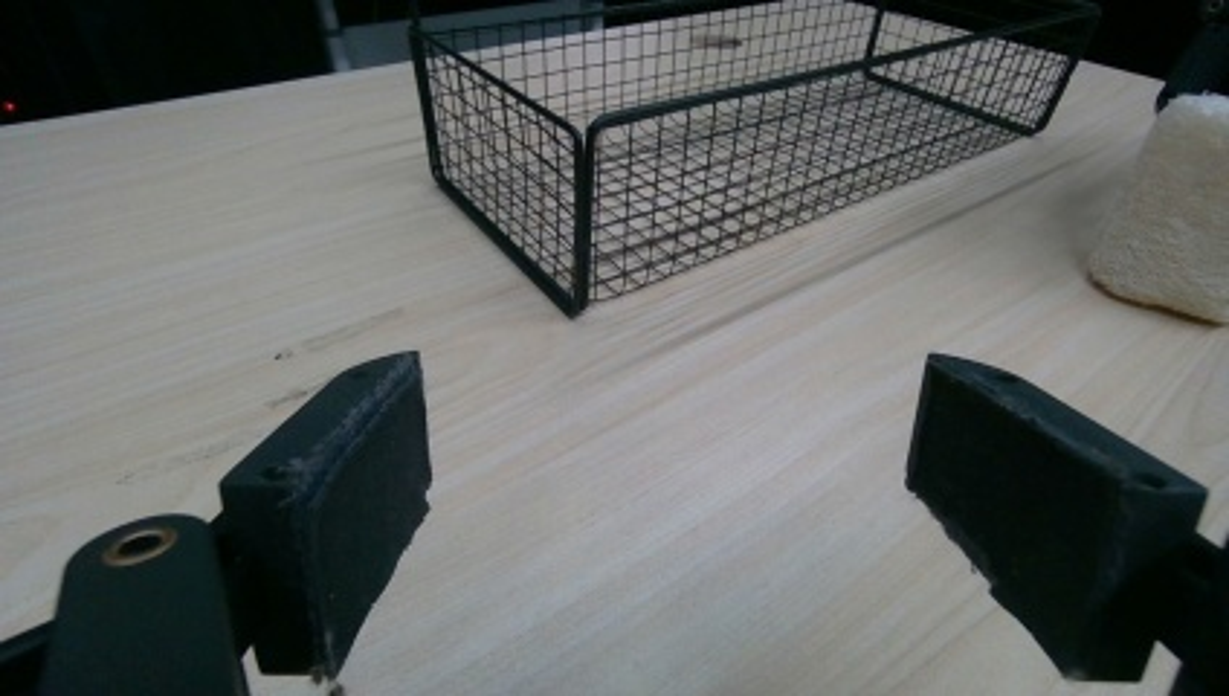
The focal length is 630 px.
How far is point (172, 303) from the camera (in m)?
0.265
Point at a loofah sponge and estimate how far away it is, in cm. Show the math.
Pixel: (1169, 218)
Opposite edges: (1157, 114), (1157, 305)
Size in the image = 305 − 114 = 191 px
True size ≈ 8.1 cm
Distance = focal length × true size ÷ size in the image = 630 × 8.1 ÷ 191 = 26.7 cm
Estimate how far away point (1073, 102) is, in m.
0.477
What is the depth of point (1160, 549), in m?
0.063
